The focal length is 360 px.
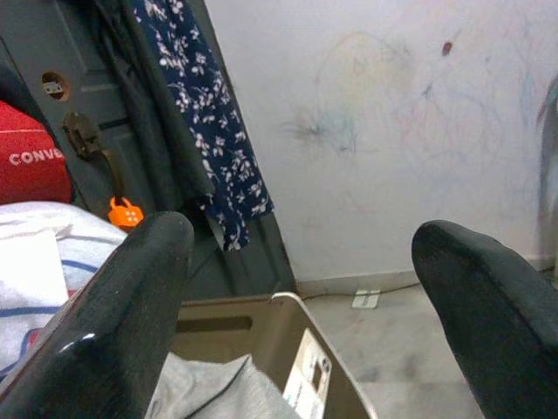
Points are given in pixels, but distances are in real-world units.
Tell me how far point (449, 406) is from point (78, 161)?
3.474 ft

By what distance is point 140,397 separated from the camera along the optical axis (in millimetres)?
70

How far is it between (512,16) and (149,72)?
102.0 cm

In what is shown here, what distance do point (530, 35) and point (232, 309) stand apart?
3.853 ft

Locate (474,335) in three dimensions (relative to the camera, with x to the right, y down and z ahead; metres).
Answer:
(0.041, 0.026, 0.074)

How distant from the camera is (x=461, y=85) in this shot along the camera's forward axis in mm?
1111

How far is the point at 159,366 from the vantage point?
3.12 inches

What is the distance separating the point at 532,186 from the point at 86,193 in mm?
1284

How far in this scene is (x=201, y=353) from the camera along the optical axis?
337 mm

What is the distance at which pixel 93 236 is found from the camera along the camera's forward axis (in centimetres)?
35.9

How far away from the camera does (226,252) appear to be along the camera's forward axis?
110.3cm

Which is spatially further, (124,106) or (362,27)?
(362,27)

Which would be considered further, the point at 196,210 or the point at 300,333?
the point at 196,210

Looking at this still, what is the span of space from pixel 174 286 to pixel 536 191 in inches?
53.89

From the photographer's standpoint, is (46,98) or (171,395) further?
(46,98)

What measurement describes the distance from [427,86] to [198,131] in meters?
0.75

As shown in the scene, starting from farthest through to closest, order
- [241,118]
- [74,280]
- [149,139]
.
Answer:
[241,118]
[149,139]
[74,280]

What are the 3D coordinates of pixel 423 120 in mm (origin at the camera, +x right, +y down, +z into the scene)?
(479, -298, 1179)

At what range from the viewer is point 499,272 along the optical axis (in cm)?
6.9

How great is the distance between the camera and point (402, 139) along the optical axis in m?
1.22

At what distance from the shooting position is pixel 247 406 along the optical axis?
0.23 m

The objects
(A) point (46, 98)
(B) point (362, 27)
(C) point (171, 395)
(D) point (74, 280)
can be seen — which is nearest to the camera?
(C) point (171, 395)

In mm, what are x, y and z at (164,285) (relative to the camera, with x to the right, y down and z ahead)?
(-26, 17, 79)
